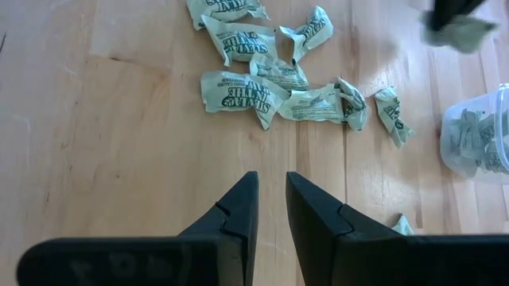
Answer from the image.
**Quick one: fingertip distance to the packet seen at (241, 40)?
a: 0.150 m b: 0.103 m**
b

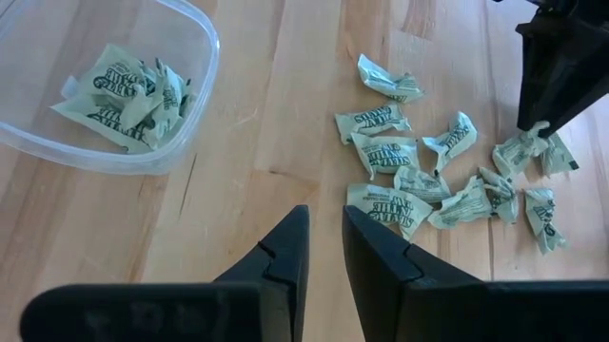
**Quick one: fingertip distance to the packet seen at (392, 205)?
a: 0.094 m b: 0.429 m c: 0.201 m**
a

